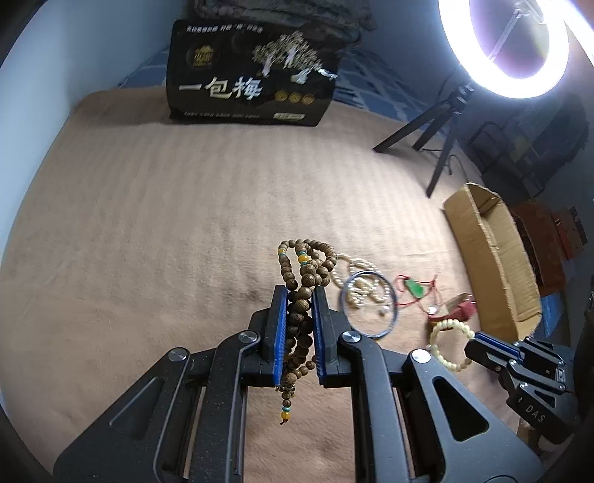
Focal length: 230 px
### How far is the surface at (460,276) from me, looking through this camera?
27.1 centimetres.

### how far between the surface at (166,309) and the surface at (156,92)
37.3 centimetres.

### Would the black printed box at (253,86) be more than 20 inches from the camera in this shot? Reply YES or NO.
NO.

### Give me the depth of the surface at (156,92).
29.5 centimetres.

